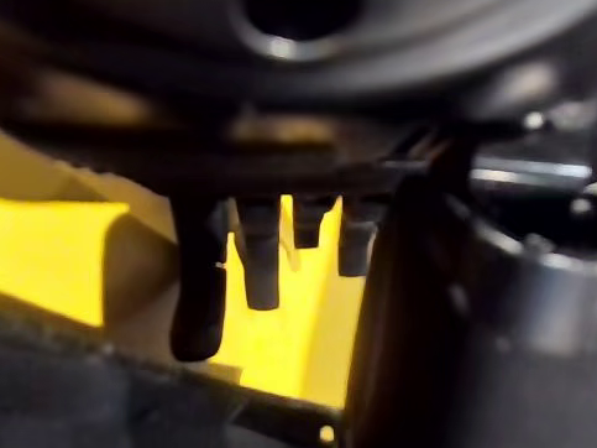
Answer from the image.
Query: How much farther from the viewer is the spot at pixel <124, 265> than the spot at pixel <518, 162>?
Result: 2.6 inches.
Query: farther from camera: the spot at pixel <73, 209> or the dark housing seen at <57, 428>?
Result: The spot at pixel <73, 209>.
Query: Tell me if the spot at pixel <4, 418> is beyond 7 inches from the camera. Return a boolean.
Result: False
Query: Depth check: is the spot at pixel <202, 162> in front of the spot at pixel <168, 337> from the camera's point of view? Return a boolean.
Result: True
Query: Work out how far the spot at pixel <544, 402> is from the camera's viewpoint.
Result: 1.7 inches.
Query: Please give distance of the spot at pixel <124, 265> from the dark housing seen at <57, 428>.
Result: 1.9 inches.
